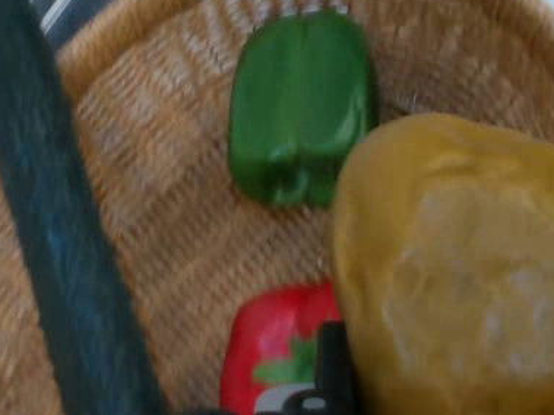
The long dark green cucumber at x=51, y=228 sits 0.360 meters from the camera.
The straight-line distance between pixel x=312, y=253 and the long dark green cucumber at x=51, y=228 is 0.125 meters.
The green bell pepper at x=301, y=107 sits 0.376 meters from the camera.
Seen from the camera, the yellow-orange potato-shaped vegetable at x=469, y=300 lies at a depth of 0.150 meters.
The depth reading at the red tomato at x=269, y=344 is 0.343 meters.
